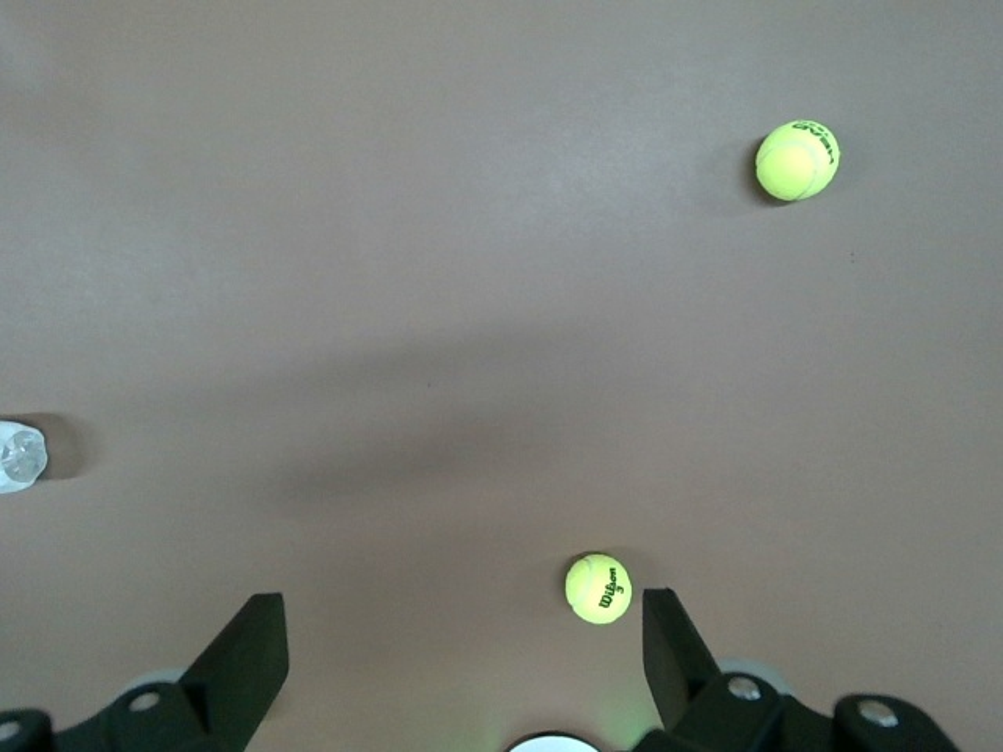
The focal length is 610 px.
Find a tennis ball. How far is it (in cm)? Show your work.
Location: (800, 155)
Opposite edges: (771, 133), (825, 187)
Size in the image = √((825 - 771)² + (187 - 133)²) = 76 px
Actual size ≈ 6.6 cm
Distance from the camera = focal length × actual size / size in the image = 610 × 6.6 / 76 = 53.0 cm
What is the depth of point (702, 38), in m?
0.544
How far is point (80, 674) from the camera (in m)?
0.726
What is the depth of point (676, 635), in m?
0.125
